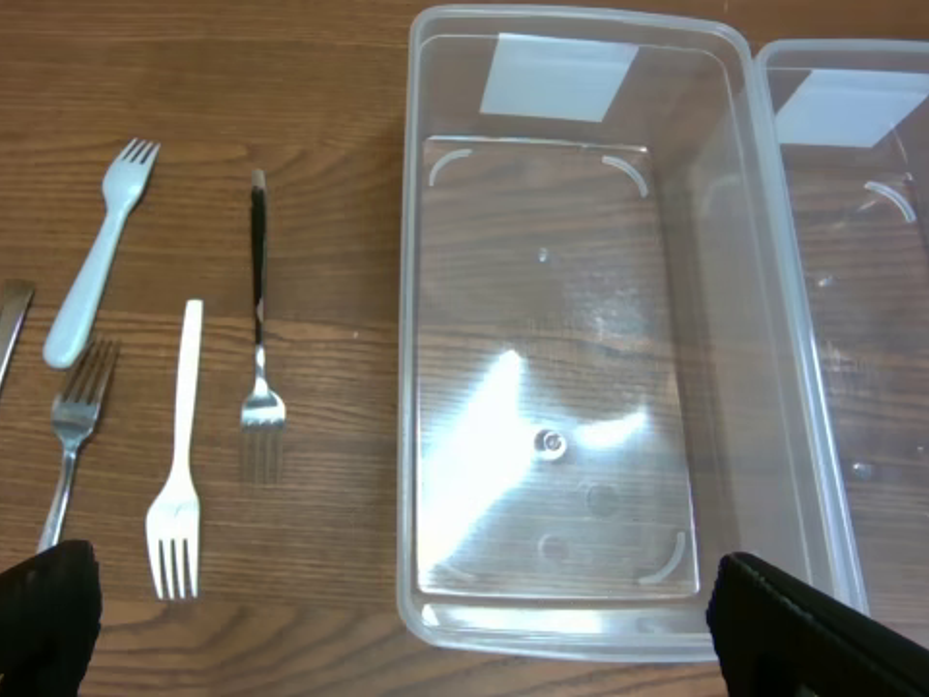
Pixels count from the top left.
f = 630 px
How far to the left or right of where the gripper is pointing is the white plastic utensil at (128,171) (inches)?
Left: 7.0 in

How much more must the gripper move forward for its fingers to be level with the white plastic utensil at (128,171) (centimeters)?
33.3 cm

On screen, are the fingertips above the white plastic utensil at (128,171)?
No

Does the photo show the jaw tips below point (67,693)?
No

